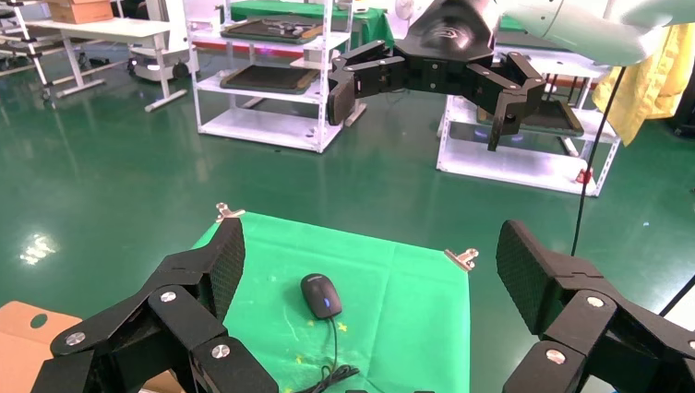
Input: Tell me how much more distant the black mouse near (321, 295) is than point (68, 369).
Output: 64.4 cm
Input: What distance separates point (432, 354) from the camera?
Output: 66.1 cm
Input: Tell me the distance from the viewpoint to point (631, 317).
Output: 9.9 cm
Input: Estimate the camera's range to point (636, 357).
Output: 9.4 cm
